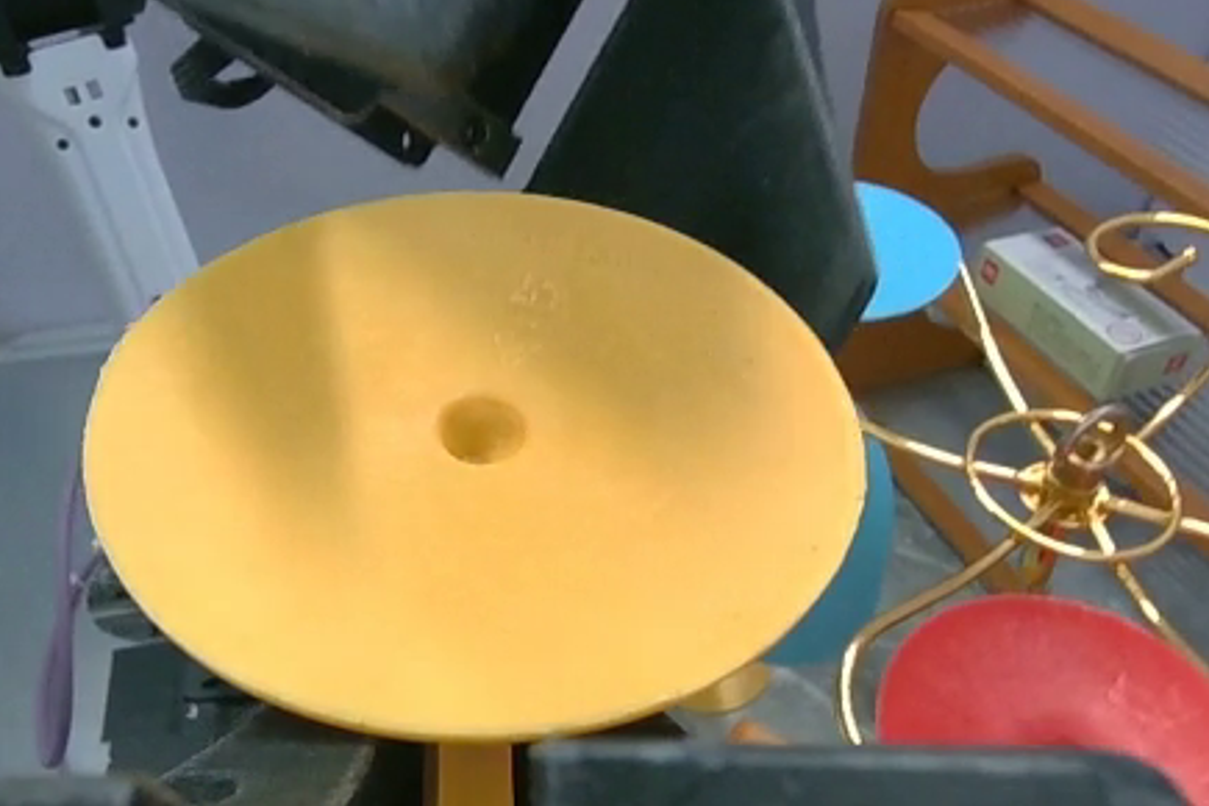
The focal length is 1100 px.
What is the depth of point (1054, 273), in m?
0.59
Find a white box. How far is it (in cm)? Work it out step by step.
Location: (1104, 329)
Edge pixels: (1048, 357), (1114, 278)
Size in pixels = √((1114 − 1048)² + (357 − 278)²) = 103 px
True size ≈ 5.7 cm
Distance from the camera = focal length × true size / size in pixels = 1100 × 5.7 / 103 = 60.9 cm
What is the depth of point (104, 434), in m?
0.10
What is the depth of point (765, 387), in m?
0.11
